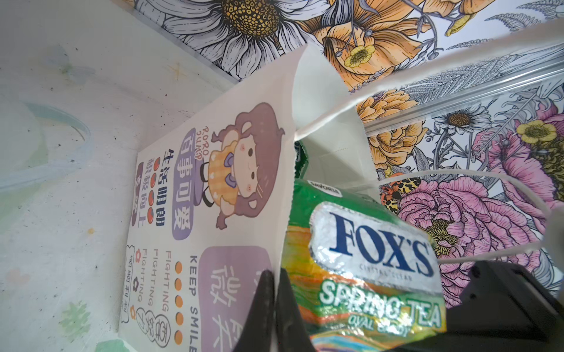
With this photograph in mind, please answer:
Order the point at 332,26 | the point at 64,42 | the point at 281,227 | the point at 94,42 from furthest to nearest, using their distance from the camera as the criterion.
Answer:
1. the point at 332,26
2. the point at 94,42
3. the point at 64,42
4. the point at 281,227

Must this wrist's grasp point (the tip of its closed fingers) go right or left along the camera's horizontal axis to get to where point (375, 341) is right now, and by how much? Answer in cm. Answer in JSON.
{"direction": "right", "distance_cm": 5.1}

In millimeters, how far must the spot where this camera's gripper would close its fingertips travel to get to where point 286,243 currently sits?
18

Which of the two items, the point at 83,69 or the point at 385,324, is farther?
the point at 83,69

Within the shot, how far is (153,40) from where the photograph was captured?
33.4cm

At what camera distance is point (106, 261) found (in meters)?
0.235

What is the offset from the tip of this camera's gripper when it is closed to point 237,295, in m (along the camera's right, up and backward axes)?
(-0.019, -0.009, -0.007)

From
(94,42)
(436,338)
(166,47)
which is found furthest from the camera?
(166,47)

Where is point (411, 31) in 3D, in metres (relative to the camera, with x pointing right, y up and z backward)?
(0.277, 0.263, -0.402)

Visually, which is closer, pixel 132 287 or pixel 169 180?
pixel 169 180

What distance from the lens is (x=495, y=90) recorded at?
1.812 feet

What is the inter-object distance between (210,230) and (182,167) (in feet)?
0.220

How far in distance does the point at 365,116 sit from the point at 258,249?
0.719m

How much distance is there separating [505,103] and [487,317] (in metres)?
0.720

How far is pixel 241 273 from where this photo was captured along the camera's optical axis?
0.102 meters

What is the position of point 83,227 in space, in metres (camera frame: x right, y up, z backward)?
(-0.217, -0.062, -0.225)

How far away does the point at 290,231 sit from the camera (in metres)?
0.100

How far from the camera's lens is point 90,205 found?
0.765ft

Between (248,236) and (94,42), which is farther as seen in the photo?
(94,42)

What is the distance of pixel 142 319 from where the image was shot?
185 mm

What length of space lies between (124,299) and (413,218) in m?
0.739

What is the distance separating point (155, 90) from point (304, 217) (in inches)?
13.13

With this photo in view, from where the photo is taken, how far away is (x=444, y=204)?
1.952 ft

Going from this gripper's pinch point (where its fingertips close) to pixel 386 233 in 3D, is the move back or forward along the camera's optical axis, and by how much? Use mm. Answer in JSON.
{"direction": "forward", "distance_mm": 22}

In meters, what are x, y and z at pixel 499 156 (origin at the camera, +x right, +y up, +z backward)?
(0.609, 0.033, -0.539)

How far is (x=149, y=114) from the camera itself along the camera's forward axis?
0.306m

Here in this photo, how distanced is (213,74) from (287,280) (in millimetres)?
436
